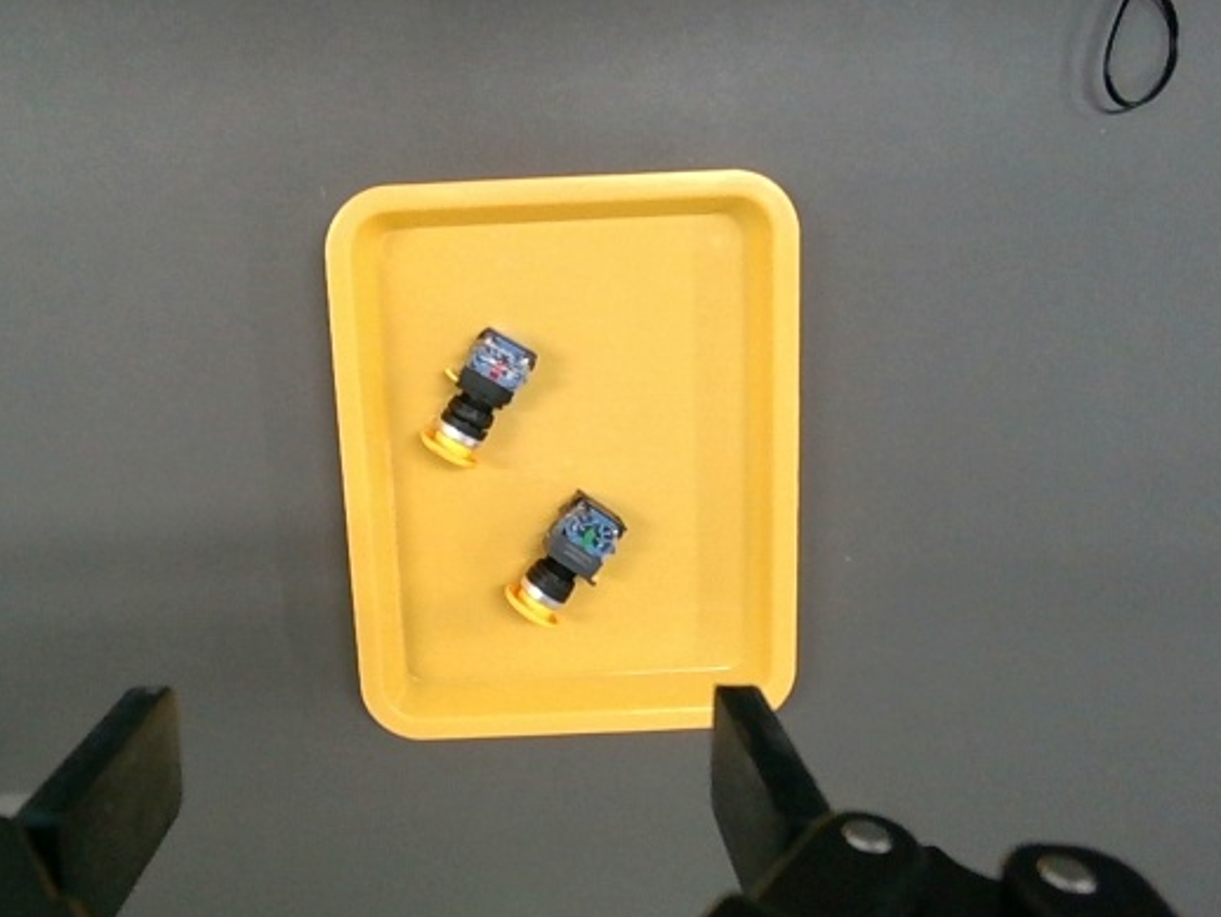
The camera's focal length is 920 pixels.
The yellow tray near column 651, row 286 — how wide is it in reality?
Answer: 26.5 cm
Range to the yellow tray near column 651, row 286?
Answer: 54.0 cm
